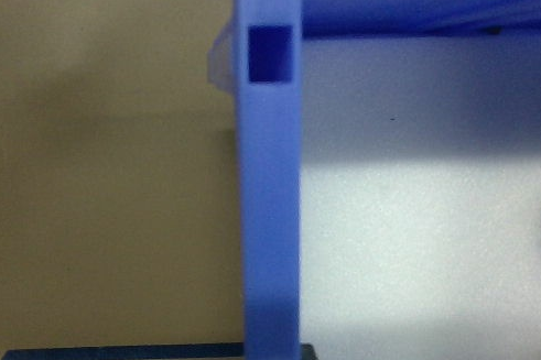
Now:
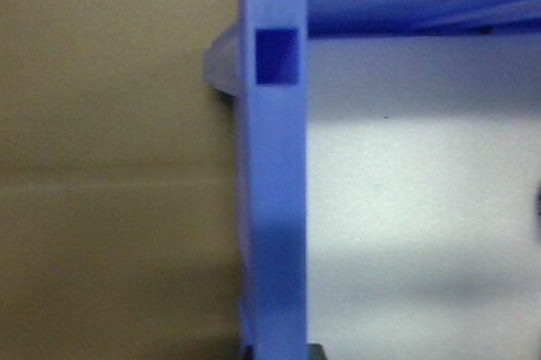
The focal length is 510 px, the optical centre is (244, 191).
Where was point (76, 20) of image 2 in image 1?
out of view
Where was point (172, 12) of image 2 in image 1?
out of view
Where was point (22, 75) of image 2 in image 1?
out of view
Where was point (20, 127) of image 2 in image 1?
out of view
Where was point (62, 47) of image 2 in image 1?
out of view
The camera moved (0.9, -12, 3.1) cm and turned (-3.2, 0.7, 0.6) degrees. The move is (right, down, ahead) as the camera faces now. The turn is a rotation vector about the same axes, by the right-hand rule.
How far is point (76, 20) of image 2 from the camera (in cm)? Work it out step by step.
Match in image 1: out of view, so can't triangulate
Estimated depth ≈ 20.6 cm
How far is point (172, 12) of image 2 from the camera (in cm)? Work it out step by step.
Match in image 1: out of view, so can't triangulate
Estimated depth ≈ 20.8 cm
